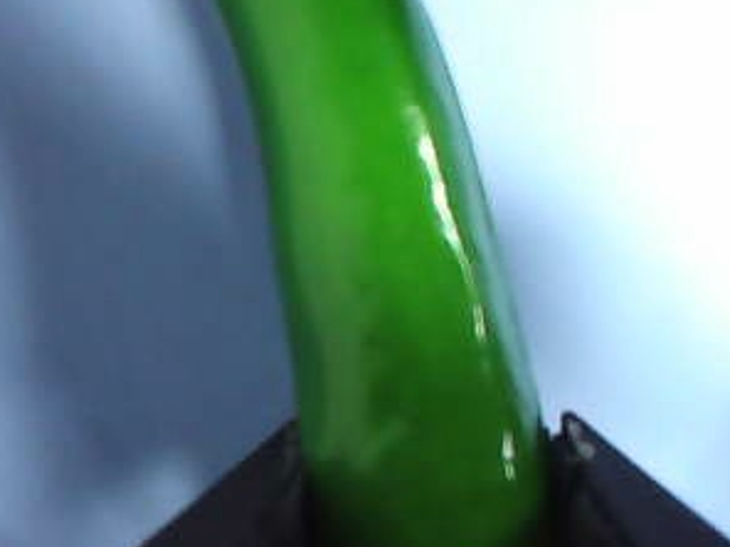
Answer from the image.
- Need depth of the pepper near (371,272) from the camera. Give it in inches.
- around 5.0 in
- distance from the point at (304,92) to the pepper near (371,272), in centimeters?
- around 2.3 cm
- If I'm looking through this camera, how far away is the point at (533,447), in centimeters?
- around 13.0 cm
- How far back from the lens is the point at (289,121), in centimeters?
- around 13.3 cm
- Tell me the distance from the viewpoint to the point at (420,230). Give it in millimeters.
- around 128 mm
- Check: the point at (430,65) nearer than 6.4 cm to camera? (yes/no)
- no
